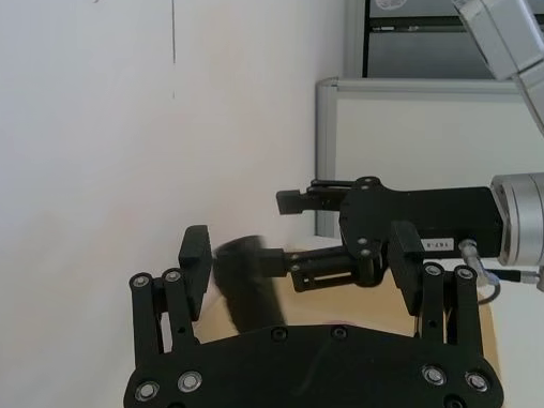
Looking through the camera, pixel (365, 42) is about 1024 millimetres away.
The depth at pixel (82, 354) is 289 millimetres.
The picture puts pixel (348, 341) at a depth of 132 millimetres.
